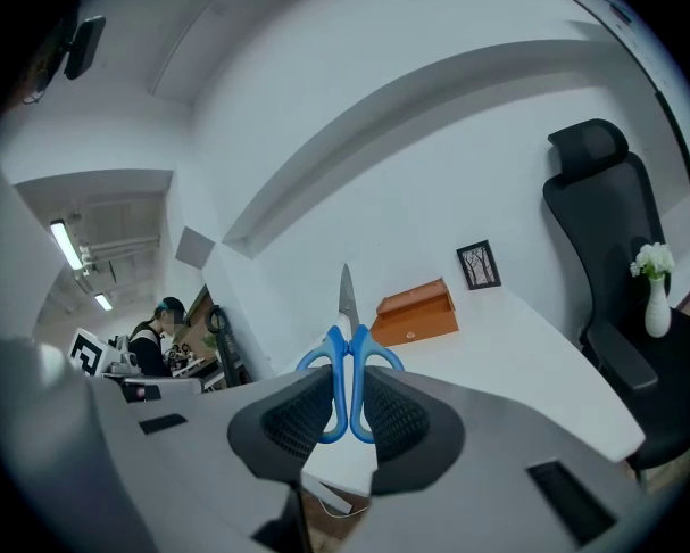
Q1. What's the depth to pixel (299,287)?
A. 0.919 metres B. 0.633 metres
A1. A. 0.919 metres

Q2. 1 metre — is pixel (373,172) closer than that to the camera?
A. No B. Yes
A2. B. Yes

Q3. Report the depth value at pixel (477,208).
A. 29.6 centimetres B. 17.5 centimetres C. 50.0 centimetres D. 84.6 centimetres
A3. C. 50.0 centimetres

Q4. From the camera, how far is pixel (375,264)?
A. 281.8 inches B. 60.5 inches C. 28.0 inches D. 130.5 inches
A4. C. 28.0 inches

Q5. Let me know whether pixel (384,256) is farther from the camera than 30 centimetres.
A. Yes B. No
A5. A. Yes

